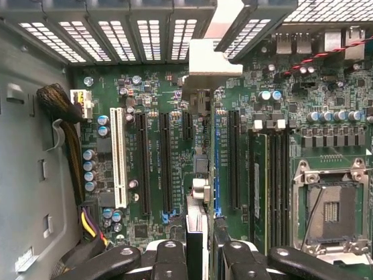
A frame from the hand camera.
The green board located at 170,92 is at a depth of twenty-four centimetres.
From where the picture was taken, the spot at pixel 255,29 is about sixteen centimetres away.
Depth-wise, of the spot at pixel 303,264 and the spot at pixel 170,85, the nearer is the spot at pixel 303,264.
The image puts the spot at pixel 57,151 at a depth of twenty centimetres.
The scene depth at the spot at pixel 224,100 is twenty-four centimetres.
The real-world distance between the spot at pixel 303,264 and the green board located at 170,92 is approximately eighteen centimetres.
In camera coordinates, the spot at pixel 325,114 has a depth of twenty-four centimetres.
